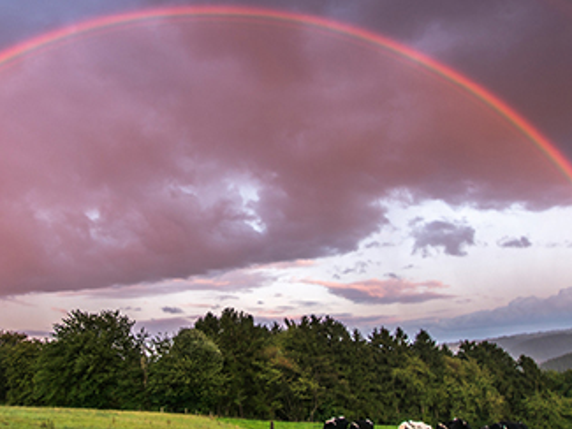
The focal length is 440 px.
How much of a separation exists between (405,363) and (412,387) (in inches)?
199

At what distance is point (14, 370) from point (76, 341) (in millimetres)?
16662

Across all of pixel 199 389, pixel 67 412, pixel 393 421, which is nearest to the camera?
pixel 67 412

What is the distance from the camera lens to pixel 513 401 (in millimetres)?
79460

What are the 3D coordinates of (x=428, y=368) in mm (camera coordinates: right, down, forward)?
(24273, 27389, 76141)

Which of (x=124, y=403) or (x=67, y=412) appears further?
(x=124, y=403)

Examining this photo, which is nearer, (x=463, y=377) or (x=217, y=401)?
(x=217, y=401)

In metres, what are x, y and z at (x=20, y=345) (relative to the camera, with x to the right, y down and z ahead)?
(-48.05, 23.75, 70.42)

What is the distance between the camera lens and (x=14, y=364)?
6762 centimetres

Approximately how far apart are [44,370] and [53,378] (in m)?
2.07

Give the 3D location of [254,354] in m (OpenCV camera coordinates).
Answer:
(-5.13, 22.28, 65.52)

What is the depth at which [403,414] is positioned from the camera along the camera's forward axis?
6960 centimetres

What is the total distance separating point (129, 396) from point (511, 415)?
6646 cm

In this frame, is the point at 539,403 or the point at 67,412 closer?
the point at 67,412

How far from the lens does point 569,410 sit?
76.3 metres

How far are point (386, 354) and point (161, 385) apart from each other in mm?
40669

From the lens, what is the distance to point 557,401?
7664 cm

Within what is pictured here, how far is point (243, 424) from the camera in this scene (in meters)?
37.1

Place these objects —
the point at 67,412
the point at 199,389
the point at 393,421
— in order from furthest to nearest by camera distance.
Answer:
1. the point at 393,421
2. the point at 199,389
3. the point at 67,412

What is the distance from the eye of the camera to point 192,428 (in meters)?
25.3

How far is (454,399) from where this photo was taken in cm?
7109

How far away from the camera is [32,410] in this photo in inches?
1150

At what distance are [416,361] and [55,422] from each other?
6505 cm
